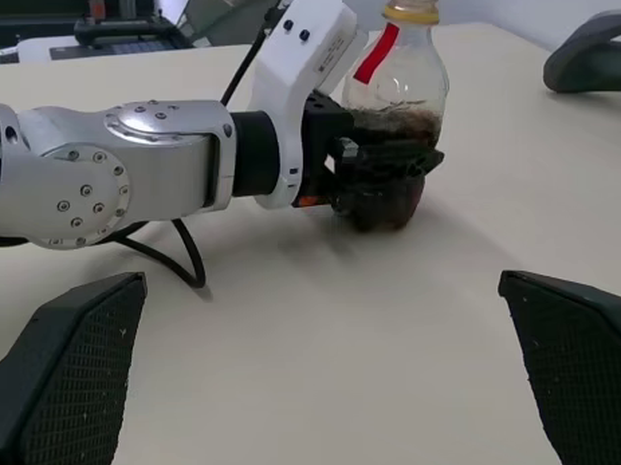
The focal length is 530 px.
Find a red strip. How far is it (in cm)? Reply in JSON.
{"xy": [380, 51], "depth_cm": 32.4}
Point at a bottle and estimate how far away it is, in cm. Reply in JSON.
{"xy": [394, 87], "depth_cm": 32.7}
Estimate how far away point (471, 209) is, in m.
0.41
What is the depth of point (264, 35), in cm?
31.1
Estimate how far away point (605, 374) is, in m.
0.07
